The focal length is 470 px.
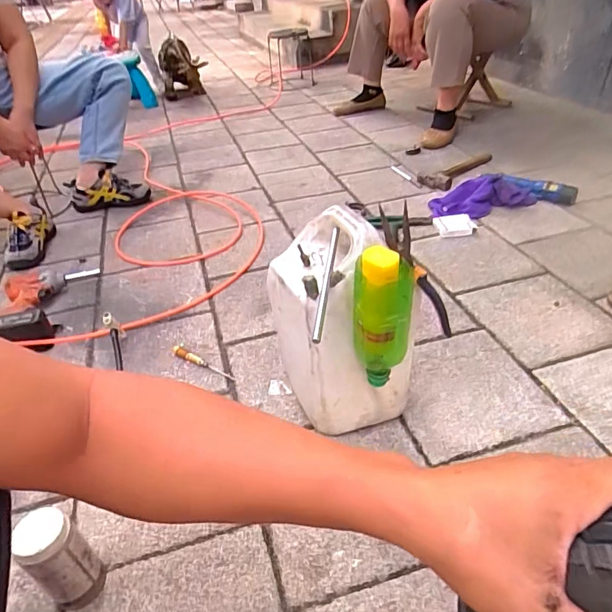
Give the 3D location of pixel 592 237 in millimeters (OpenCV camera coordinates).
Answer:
(695, -165, 1137)

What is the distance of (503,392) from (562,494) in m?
0.554

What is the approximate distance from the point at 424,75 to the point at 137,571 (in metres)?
2.399

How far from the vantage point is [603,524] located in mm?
250

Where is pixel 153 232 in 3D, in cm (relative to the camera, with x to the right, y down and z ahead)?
(-43.0, -20.9, 132.7)

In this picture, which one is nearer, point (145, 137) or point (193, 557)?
point (193, 557)

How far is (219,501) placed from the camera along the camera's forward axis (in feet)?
0.979

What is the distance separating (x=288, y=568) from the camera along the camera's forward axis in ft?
1.907

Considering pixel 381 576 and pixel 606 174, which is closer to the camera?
pixel 381 576

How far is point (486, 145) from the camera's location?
1.587 m

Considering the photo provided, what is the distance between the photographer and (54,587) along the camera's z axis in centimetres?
52.2

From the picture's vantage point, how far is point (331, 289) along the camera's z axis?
567mm

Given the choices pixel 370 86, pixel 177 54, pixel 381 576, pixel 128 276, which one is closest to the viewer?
pixel 381 576

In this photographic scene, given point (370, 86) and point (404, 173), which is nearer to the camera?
point (404, 173)

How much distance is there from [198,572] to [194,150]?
1.551m

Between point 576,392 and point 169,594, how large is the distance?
668 millimetres

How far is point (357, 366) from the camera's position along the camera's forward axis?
0.636m

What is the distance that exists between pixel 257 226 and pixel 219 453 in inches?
41.40

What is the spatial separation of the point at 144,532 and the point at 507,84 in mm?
2312

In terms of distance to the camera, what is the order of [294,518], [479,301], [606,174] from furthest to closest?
[606,174]
[479,301]
[294,518]

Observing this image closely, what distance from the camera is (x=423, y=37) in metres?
1.633

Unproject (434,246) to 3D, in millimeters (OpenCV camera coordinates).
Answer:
(316, -146, 1160)

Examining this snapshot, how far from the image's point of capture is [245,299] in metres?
1.024
